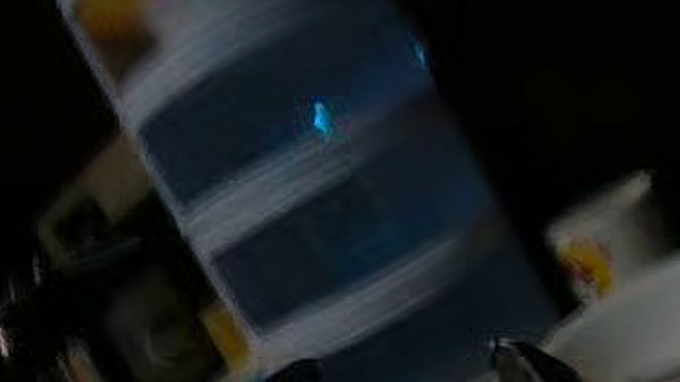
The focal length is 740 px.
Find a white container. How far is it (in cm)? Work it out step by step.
Position in the image: (610, 234)
Endpoints: (563, 263), (660, 215)
Span in pixels = √((660 - 563)² + (263 - 215)²) = 108 px
Actual span ≈ 7.9 cm
Distance = focal length · actual span / span in pixels = 740 · 7.9 / 108 = 54.1 cm
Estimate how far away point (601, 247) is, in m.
0.508
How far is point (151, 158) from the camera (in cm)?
55.9
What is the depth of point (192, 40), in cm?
51.4
